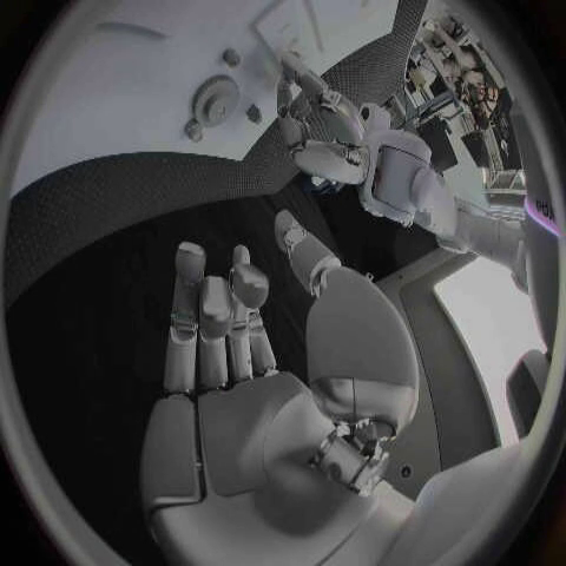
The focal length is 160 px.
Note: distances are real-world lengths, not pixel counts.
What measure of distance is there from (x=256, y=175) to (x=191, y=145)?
10.87 inches

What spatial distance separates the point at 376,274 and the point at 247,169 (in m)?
2.681

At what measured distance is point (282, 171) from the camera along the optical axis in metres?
0.539

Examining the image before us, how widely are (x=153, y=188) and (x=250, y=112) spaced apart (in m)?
0.180

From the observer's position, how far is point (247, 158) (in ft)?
1.051

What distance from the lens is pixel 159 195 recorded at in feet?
0.701

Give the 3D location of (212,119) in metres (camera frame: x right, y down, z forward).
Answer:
(-0.079, -0.158, 0.143)

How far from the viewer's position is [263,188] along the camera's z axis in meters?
0.567

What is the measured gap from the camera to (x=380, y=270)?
7.740 ft

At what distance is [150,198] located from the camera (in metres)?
0.200

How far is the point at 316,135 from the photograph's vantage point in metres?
0.408

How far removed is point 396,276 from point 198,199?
2.804 meters

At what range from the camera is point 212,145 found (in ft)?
0.696

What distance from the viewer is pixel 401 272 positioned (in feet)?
6.959

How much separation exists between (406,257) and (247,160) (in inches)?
111.13

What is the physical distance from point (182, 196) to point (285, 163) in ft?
1.184

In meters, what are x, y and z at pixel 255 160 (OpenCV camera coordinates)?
(-0.059, -0.246, 0.354)

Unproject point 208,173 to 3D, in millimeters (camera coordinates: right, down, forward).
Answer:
(-142, -175, 273)
